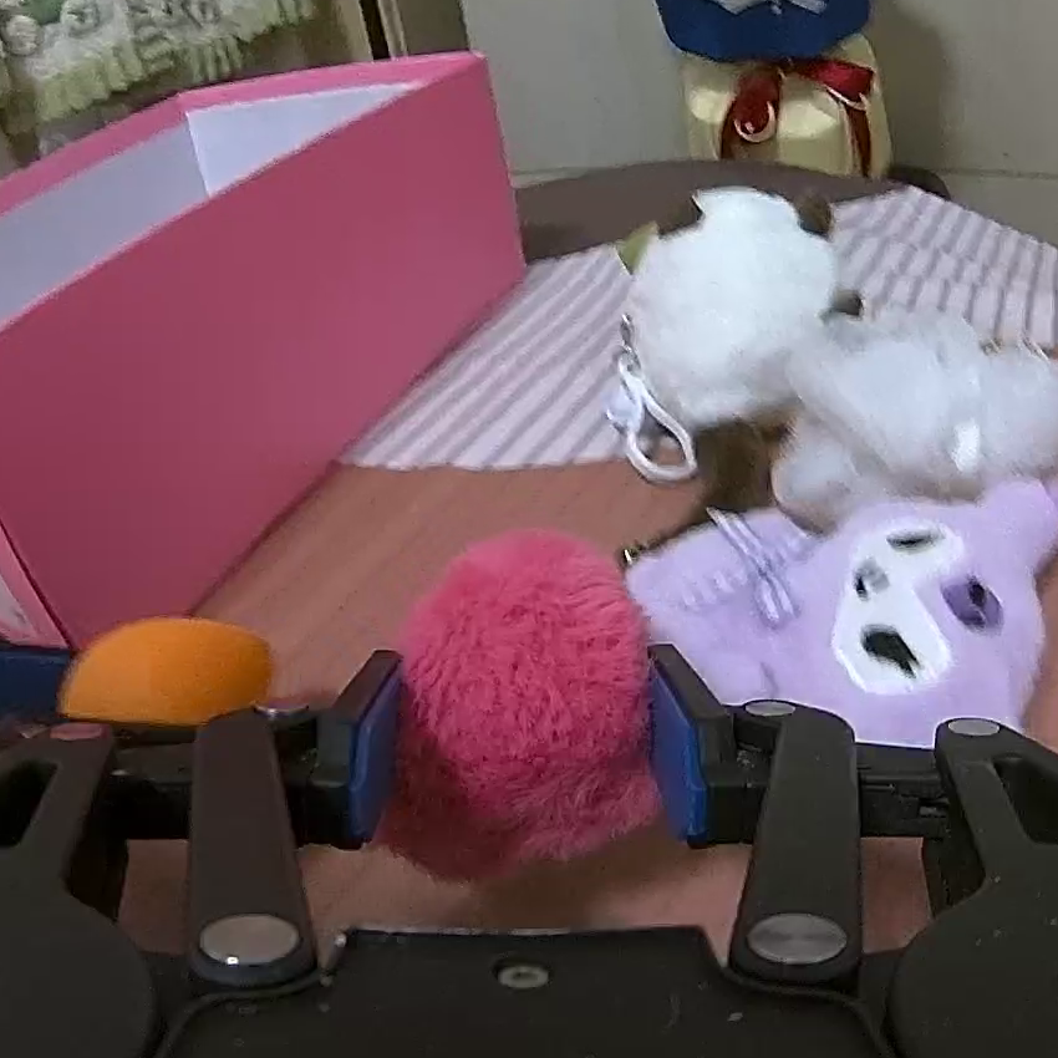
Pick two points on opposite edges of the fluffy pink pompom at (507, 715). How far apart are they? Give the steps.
Physical size ≈ 5.4 cm
Endpoints: (494, 537), (520, 870)
Size in the image = sqrt((520 - 494)^2 + (870 - 537)^2) = 334 px
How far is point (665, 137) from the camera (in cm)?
102.1
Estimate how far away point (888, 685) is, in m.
0.168
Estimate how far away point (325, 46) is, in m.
1.231
